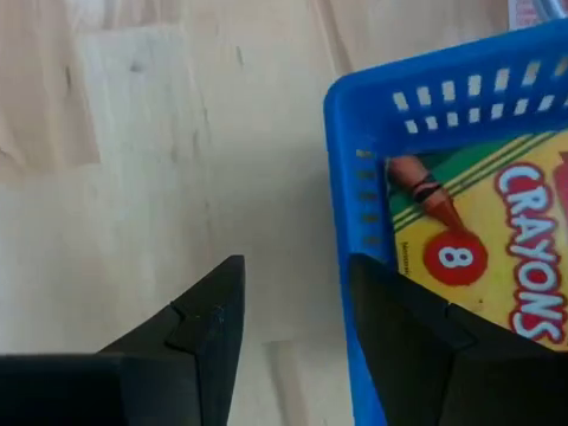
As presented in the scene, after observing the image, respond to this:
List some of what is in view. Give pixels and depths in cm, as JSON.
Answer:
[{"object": "crayon box", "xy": [518, 266], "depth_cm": 11.3}]

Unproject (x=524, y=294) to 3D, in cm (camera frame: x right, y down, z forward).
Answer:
(6.9, 2.3, 11.2)

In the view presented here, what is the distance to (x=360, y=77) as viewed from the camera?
0.105 m

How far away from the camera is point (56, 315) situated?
0.135 meters

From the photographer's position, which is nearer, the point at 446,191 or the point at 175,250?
the point at 446,191

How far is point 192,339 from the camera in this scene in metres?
0.061

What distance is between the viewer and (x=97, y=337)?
0.137 meters

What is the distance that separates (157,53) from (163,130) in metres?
0.030

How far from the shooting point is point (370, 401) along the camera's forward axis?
0.102m

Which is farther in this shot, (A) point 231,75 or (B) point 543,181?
(A) point 231,75

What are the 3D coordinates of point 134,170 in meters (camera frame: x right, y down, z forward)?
(-0.056, -0.016, 0.142)

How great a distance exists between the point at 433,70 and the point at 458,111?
0.024 metres

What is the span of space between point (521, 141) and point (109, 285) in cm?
14.5

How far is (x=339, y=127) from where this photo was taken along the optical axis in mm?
109

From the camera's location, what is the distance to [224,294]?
79 millimetres

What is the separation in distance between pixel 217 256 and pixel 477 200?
0.090 meters

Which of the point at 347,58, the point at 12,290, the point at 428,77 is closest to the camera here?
the point at 428,77

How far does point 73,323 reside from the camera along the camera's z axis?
0.136 metres
